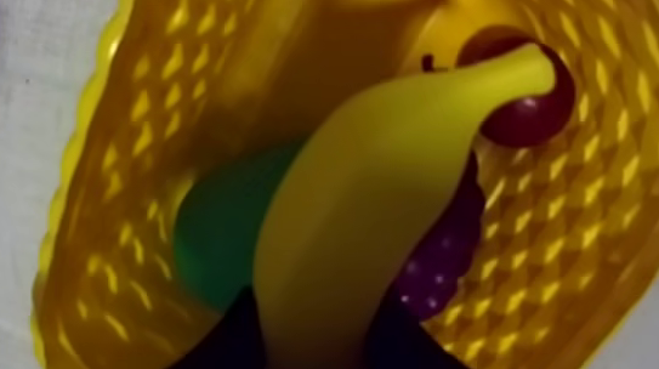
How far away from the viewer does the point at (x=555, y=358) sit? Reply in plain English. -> I'd estimate 15.7 cm.
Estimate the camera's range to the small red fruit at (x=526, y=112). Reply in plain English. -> It's 17.1 cm away.
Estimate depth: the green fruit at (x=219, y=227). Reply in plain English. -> Roughly 16.3 cm from the viewpoint.
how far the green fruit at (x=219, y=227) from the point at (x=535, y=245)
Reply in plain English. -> Somewhere around 12.9 cm.
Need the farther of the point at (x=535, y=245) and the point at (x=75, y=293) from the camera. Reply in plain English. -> The point at (x=535, y=245).
